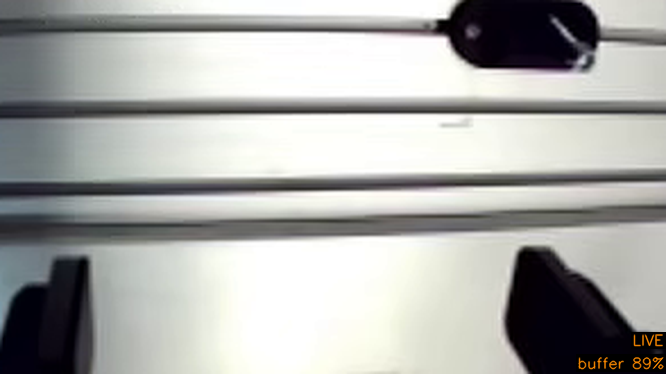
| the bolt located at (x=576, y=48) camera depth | 51 cm. |
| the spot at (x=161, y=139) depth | 50 cm. |
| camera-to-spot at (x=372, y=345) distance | 59 cm. |
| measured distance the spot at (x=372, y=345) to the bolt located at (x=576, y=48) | 24 cm. |
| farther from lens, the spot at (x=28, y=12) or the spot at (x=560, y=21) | The spot at (x=560, y=21). |
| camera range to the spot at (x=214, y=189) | 53 cm. |
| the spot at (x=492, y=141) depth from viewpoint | 56 cm. |
